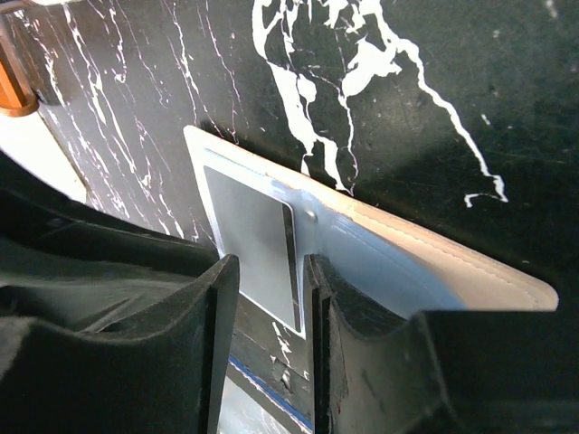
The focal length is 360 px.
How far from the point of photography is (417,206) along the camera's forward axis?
10.2 cm

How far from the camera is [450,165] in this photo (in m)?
0.089

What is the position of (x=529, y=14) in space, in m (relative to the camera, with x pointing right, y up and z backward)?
(0.043, 0.037, -0.064)

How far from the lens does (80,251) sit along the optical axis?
0.513ft

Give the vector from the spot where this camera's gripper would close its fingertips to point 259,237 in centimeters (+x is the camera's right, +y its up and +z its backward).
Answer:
(-0.7, 0.9, -2.1)

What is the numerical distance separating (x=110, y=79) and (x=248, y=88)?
0.140 m

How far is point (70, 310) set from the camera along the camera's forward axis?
0.515ft

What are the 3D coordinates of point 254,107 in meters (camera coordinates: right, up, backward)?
(-0.013, 0.042, -0.133)

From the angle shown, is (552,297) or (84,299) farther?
(84,299)

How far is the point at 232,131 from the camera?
15.3 centimetres

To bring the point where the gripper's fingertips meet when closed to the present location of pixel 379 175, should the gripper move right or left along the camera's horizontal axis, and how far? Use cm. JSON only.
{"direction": "right", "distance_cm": 3.5}

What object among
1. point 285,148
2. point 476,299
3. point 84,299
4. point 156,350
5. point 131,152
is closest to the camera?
point 156,350

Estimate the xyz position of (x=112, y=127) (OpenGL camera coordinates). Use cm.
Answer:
(-13.5, 7.1, -26.8)

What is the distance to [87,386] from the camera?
3.8cm

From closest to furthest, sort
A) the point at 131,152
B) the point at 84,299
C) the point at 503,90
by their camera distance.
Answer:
the point at 503,90 < the point at 84,299 < the point at 131,152

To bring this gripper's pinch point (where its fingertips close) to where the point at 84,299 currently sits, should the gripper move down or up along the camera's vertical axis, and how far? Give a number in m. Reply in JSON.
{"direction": "down", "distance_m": 0.018}

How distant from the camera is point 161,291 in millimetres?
165

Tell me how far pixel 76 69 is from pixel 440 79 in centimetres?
27.8

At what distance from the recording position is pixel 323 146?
4.64 inches

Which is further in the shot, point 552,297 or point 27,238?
point 27,238

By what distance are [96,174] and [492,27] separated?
16.25 inches

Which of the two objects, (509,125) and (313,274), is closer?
(509,125)

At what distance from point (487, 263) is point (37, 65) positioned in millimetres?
423

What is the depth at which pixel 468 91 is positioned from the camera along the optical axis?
0.077m

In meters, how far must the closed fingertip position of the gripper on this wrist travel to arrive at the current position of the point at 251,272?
0.052

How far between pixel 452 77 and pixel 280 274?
0.118 metres

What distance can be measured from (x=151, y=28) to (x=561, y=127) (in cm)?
16.1
